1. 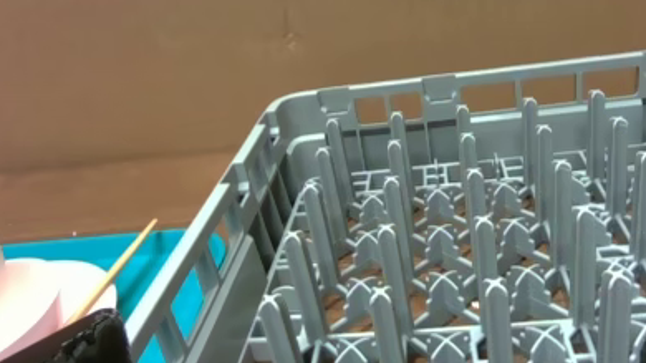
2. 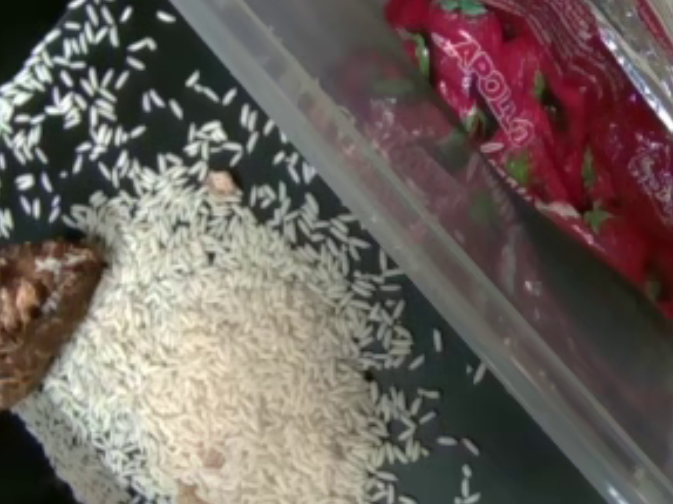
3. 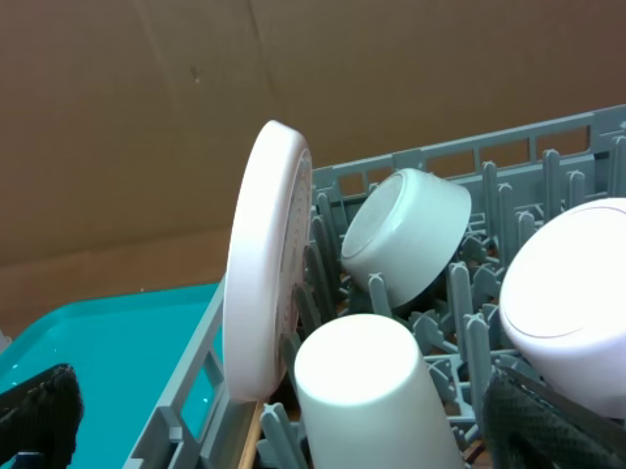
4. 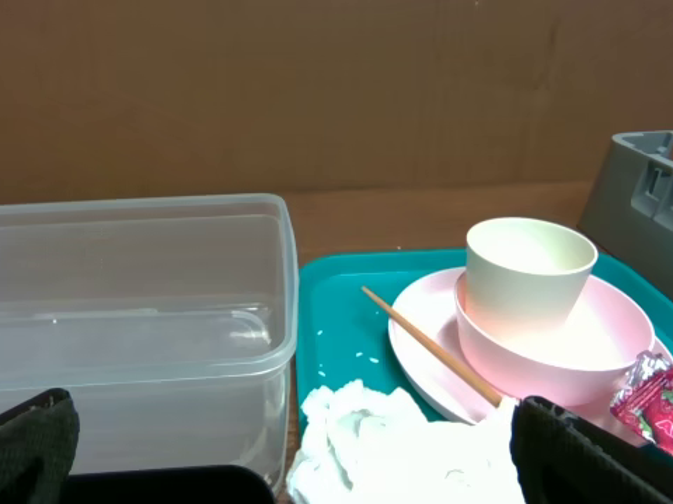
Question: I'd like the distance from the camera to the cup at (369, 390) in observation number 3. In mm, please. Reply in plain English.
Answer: The cup at (369, 390) in observation number 3 is at a depth of 171 mm.

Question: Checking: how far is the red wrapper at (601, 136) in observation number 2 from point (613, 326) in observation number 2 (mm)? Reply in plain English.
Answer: Straight-line distance, the red wrapper at (601, 136) in observation number 2 to point (613, 326) in observation number 2: 46 mm.

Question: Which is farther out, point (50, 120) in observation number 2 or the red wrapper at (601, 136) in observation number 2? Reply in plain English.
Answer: Comparing point (50, 120) in observation number 2 with the red wrapper at (601, 136) in observation number 2, the object at greater depth is point (50, 120) in observation number 2.

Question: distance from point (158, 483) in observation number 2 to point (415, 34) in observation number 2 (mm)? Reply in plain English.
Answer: A string stretched from point (158, 483) in observation number 2 to point (415, 34) in observation number 2 would measure 172 mm.

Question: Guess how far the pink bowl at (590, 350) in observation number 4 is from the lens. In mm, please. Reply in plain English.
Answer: The distance from the camera to the pink bowl at (590, 350) in observation number 4 is 303 mm.

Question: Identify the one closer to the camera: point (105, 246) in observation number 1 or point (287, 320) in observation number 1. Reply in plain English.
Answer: Checking point (105, 246) in observation number 1 against point (287, 320) in observation number 1, the one with less depth is point (287, 320) in observation number 1.

